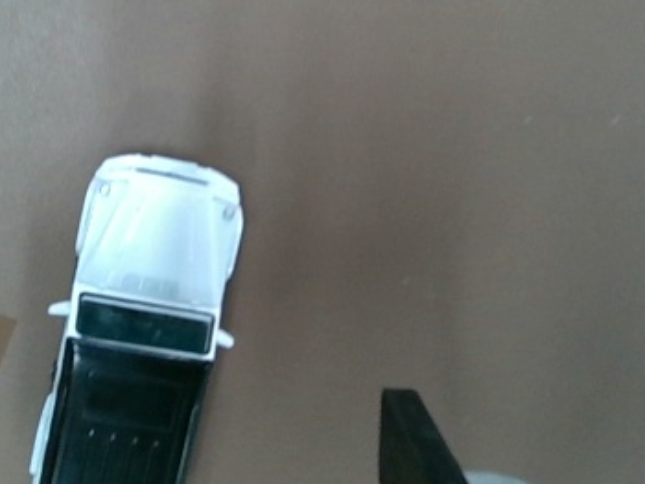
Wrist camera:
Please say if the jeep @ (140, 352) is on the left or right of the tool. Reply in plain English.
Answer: With the gripper as reference, the jeep @ (140, 352) sits to the left.
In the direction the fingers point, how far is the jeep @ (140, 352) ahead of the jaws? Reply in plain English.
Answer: The fingertips would come level with the jeep @ (140, 352) after a forward move of 5.5 centimeters.
